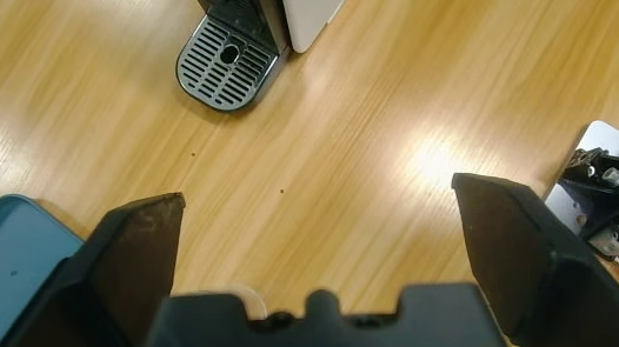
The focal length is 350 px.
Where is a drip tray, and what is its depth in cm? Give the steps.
Location: (224, 68)
Edge pixels: (184, 46), (260, 90)
Size in the image = sqrt((260 - 184)**2 + (90 - 46)**2) = 88 px
Actual size ~ 8.4 cm
Distance from the camera = focal length * actual size / size in the image = 350 * 8.4 / 88 = 33.4 cm
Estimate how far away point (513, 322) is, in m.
0.087
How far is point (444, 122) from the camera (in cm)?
34.0
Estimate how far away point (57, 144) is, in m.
0.356
